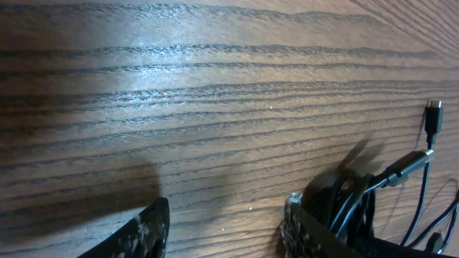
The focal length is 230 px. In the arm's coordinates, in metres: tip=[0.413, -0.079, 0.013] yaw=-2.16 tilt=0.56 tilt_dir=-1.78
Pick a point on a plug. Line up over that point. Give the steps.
Plug: pixel (434, 115)
Where the gripper would land: (205, 188)
Error right in the image ≈ 0.232 m
Error up in the image ≈ 0.015 m
Image right, in the arm's axes = (cos(yaw), sin(yaw)) = (cos(-2.16), sin(-2.16)) = (-0.556, -0.831)
Image up, in the arm's axes = (-sin(yaw), cos(yaw)) = (0.831, -0.556)
Move = error right · image right + error up · image up = 0.232 · (-0.556, -0.831) + 0.015 · (0.831, -0.556) = (-0.117, -0.201) m
New position = tip + move = (0.413, -0.079) + (-0.117, -0.201) = (0.296, -0.280) m
Length of the move = √((-0.117)² + (-0.201)²) = 0.233 m
Lined up to begin with (within 0.02 m)? 0.233 ≥ 0.02, so no
